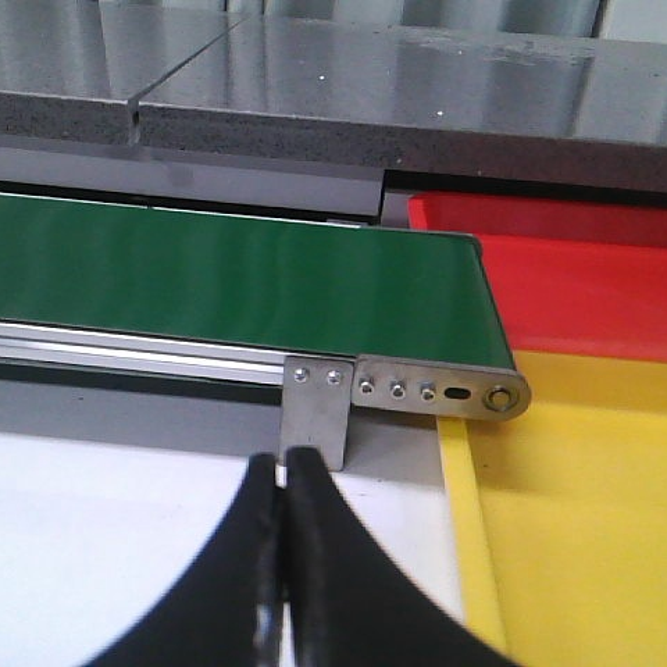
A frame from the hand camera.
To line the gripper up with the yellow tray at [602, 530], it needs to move 0.15 metres to the right.
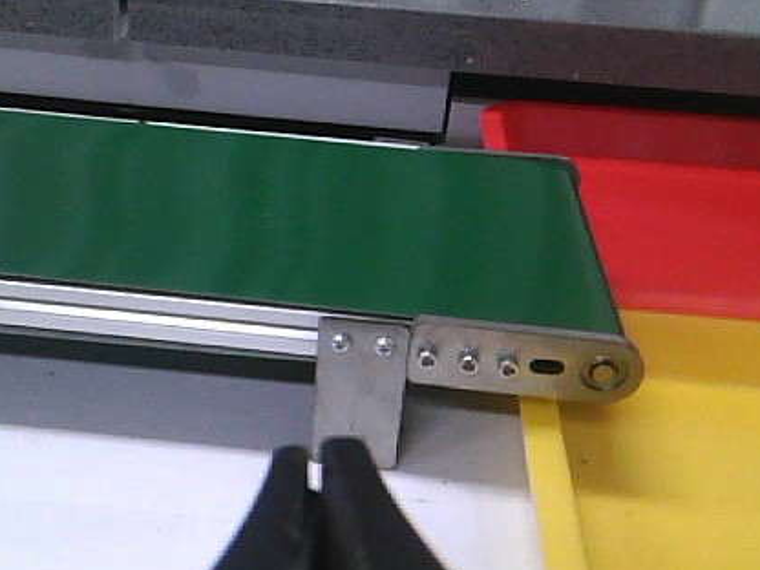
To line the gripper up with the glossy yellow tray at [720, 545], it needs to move 0.14 metres to the right.
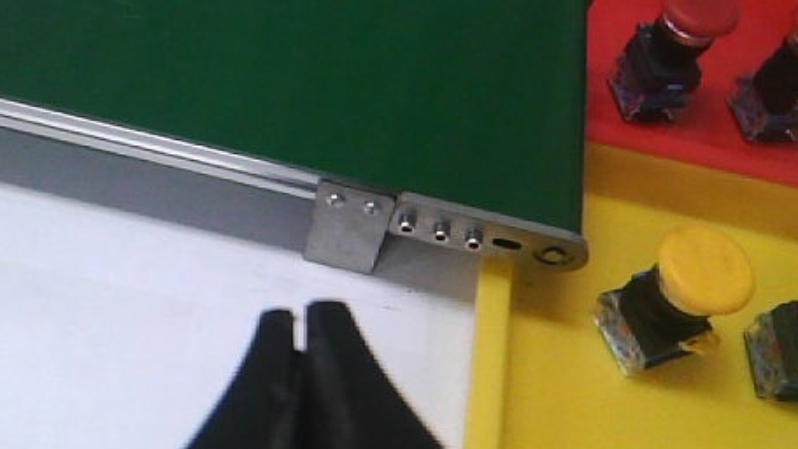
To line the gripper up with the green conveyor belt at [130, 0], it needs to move 0.08 metres to the left.
